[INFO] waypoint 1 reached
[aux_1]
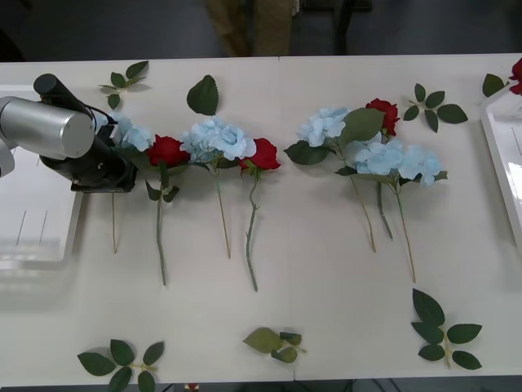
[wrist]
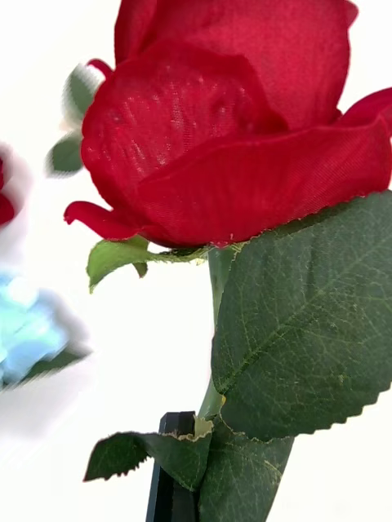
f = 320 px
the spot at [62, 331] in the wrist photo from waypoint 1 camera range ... 28.7 cm
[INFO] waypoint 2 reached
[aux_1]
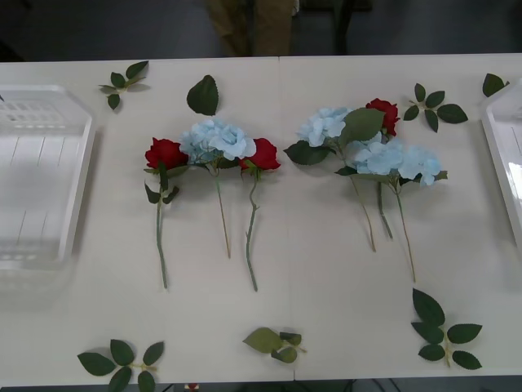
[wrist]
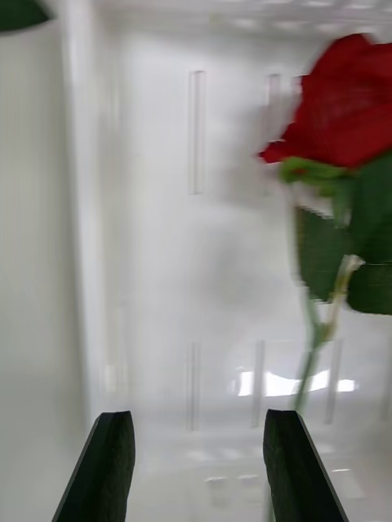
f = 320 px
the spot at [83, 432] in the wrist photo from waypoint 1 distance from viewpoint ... 28.7 cm
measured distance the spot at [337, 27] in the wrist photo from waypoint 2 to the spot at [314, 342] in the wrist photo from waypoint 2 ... 20.7 cm
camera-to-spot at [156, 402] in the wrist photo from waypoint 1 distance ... 28.5 cm
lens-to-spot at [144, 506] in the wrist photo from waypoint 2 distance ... 23.3 cm
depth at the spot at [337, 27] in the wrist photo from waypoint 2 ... 18.9 cm
